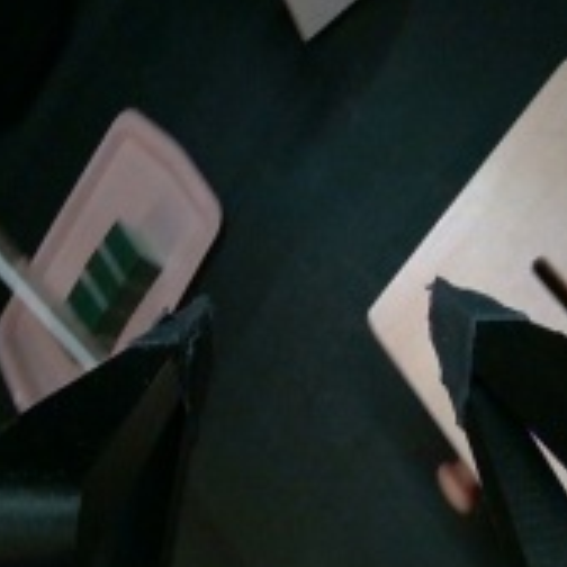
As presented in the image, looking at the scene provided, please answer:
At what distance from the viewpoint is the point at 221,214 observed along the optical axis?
43.9 centimetres

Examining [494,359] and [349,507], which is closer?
[494,359]

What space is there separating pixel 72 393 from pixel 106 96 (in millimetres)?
478

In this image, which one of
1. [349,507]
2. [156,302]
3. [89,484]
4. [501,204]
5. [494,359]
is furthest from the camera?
[156,302]

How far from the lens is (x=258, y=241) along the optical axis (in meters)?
0.430

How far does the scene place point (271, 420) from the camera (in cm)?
39.7

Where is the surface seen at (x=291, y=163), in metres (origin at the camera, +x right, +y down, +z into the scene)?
(0.007, -0.074, 0.431)

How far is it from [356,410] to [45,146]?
1.255ft

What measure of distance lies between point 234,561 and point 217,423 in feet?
0.247

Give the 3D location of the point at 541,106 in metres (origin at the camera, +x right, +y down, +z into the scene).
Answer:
(0.136, -0.070, 0.271)

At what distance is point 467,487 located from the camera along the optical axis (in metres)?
0.290

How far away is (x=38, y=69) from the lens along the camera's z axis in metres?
0.566

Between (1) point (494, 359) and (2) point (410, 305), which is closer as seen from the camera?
(1) point (494, 359)

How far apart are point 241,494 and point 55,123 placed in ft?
1.147

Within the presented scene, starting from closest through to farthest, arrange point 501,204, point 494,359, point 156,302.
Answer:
point 494,359, point 501,204, point 156,302

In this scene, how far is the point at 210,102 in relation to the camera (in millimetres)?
474

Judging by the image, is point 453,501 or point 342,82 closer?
point 453,501

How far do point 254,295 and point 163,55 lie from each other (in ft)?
0.704

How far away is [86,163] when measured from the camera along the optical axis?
517mm

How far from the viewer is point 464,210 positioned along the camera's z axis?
275 millimetres

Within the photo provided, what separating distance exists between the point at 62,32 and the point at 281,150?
0.299 meters

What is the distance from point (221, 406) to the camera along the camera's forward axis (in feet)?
1.361

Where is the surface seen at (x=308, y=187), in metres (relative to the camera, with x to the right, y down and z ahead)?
(0.020, -0.058, 0.422)
